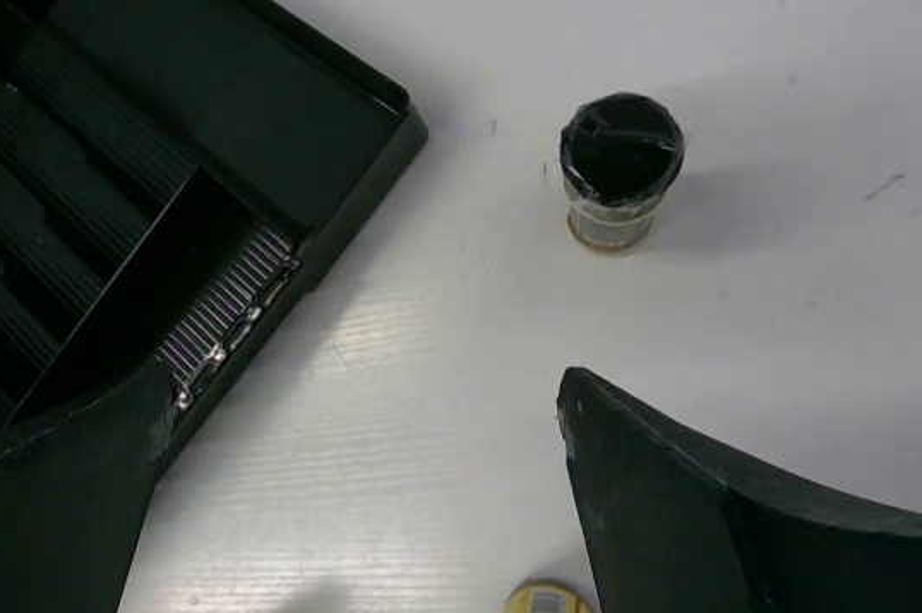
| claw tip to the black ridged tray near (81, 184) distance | 32.3 centimeters. |
